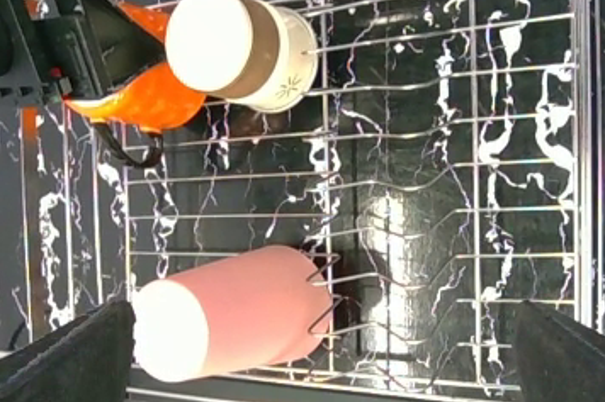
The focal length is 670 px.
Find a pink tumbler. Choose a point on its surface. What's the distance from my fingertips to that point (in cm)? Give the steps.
Where the fingertips would meet: pixel (321, 319), depth ≈ 14.9 cm
Pink tumbler: pixel (233, 314), depth ≈ 39.6 cm
Ahead = object depth − fingertip depth = 39.6 − 14.9 = 24.7 cm
Right of the fingertips ≈ -5.5 cm
Down from the fingertips ≈ 2.9 cm
Distance = √(ahead² + right² + down²) = √(24.7² + (-5.5)² + 2.9²) = 25.5 cm
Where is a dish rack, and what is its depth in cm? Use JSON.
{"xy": [430, 173], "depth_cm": 48.0}
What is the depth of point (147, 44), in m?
0.444
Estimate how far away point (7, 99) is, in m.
0.414
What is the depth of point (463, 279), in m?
0.472
